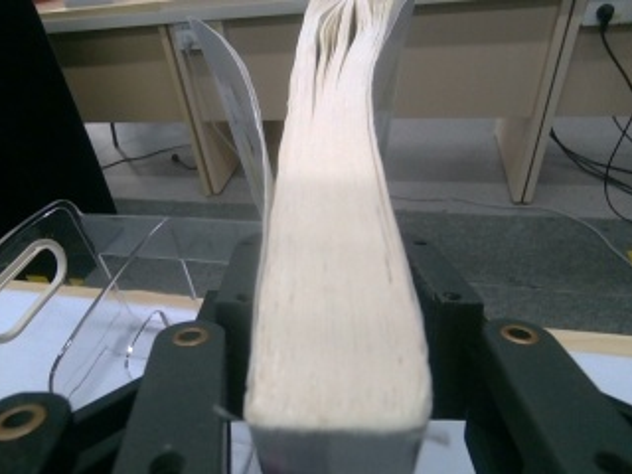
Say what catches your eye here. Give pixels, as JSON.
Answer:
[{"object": "book", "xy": [338, 297]}, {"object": "oval handle cut-out", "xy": [22, 297]}]

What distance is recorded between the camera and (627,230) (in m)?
1.431

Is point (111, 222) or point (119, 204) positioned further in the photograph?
point (119, 204)

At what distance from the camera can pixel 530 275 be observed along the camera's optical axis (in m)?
1.312

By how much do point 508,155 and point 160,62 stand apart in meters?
1.341

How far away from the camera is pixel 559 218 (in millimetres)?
1505

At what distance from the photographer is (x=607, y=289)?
4.101 ft

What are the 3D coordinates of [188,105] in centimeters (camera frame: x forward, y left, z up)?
(155.0, 46.9, 48.2)

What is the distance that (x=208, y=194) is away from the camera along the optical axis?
1.796 m

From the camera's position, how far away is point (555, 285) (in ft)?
4.178

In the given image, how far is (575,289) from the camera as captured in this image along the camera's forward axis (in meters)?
1.259

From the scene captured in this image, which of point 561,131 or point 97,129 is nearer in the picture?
point 561,131

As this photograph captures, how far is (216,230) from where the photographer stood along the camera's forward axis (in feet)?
1.002

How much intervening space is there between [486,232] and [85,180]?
4.473 feet

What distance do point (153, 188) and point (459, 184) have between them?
1295mm

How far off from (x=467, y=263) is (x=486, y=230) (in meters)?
0.190

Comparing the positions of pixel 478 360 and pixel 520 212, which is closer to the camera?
pixel 478 360

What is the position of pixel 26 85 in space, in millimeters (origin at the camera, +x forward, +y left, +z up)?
(1174, 827, 432)
